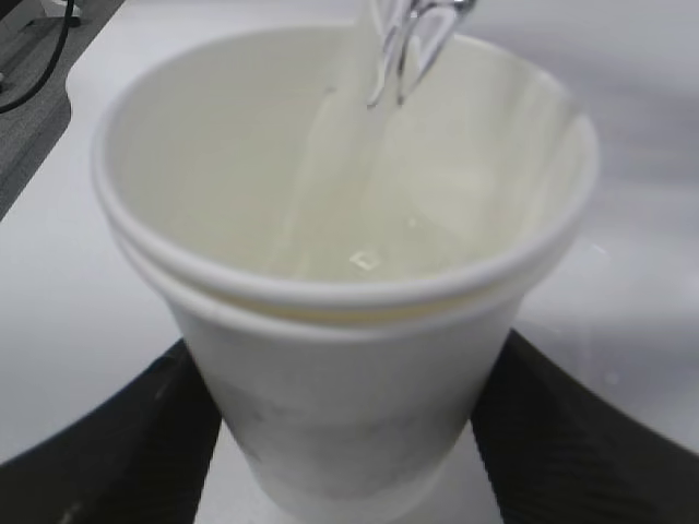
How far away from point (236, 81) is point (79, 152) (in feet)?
0.63

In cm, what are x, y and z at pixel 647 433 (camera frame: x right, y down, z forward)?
(4.1, 2.7, 7.6)

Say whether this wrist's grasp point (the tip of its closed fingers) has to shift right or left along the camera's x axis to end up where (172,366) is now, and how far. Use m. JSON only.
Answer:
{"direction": "left", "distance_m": 0.031}

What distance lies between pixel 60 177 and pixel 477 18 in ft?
0.86

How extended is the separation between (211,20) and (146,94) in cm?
30.2

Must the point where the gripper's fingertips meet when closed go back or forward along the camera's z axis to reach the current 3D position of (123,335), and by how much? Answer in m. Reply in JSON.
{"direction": "forward", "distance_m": 0.065}

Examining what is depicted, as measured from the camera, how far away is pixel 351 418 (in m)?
0.08

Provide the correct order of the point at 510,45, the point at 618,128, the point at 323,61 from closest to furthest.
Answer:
1. the point at 323,61
2. the point at 618,128
3. the point at 510,45

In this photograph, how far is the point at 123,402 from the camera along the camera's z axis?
0.09 m

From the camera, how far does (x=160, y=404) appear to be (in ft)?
0.28

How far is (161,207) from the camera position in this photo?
3.78 inches

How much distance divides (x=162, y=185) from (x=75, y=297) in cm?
12.7

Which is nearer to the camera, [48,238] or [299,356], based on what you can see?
[299,356]

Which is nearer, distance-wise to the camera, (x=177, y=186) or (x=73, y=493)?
(x=73, y=493)

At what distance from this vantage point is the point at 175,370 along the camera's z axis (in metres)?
0.09

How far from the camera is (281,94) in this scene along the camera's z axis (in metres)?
0.11

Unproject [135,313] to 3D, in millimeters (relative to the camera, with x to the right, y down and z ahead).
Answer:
(-77, 26, 193)

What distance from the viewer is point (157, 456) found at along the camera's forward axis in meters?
0.08

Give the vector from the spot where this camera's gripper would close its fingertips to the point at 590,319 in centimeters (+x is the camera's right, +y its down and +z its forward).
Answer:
(8.3, 0.1, 6.3)

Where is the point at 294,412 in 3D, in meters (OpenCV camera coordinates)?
(-0.009, 0.026, 0.081)

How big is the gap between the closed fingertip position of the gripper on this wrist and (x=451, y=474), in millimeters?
57

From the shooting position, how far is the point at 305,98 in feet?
0.37

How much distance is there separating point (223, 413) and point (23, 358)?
0.12 meters

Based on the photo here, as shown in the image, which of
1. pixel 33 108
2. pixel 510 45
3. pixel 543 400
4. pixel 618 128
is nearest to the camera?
pixel 543 400

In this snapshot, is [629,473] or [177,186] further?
[177,186]

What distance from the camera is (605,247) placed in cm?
20.7
